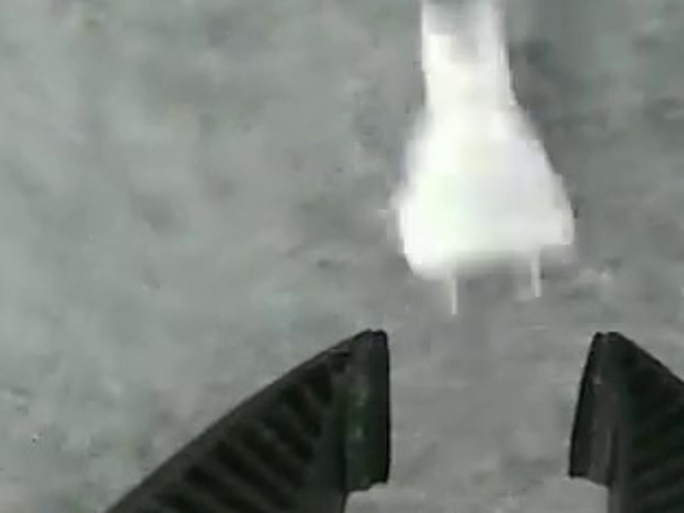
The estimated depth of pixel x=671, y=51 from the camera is 13.1 cm.
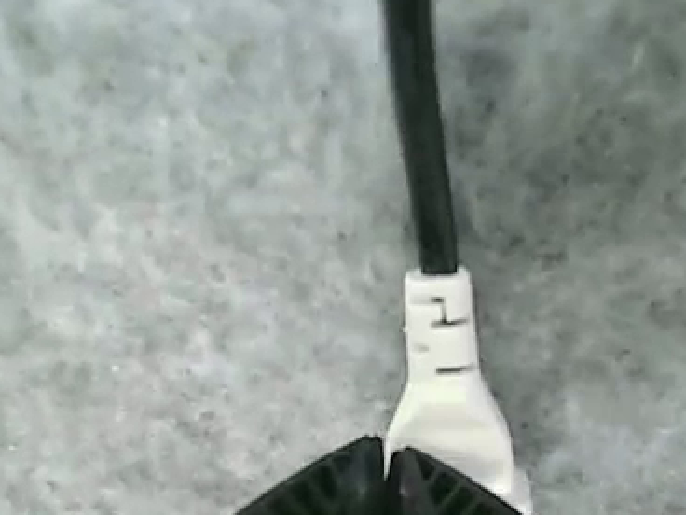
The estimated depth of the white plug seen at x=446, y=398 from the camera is 11.9 cm.
